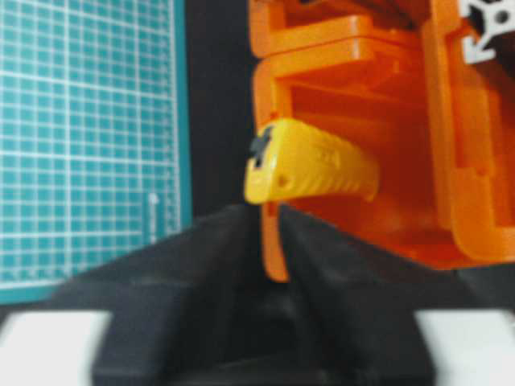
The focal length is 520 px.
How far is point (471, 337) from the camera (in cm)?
8.3
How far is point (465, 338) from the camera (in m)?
0.084
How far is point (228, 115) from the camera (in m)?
0.400
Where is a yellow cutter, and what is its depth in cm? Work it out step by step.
Location: (310, 170)
Edges: (310, 125), (312, 195)
Size in pixels = √((312 - 310)² + (195 - 125)²) = 70 px
True size ≈ 3.1 cm
Distance from the camera = focal length × true size / size in pixels = 520 × 3.1 / 70 = 23.0 cm
